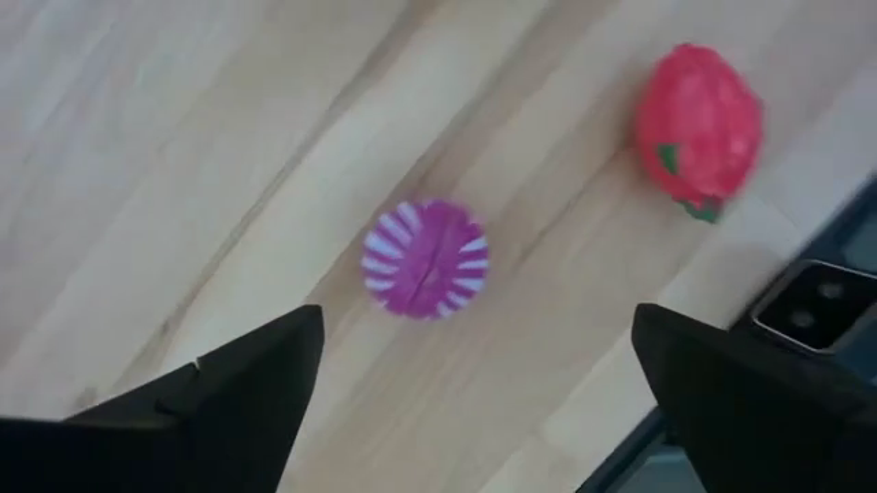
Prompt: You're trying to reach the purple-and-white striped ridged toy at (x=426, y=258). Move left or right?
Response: Looks like left.

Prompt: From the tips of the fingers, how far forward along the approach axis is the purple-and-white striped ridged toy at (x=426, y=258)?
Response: 7.2 centimeters more.

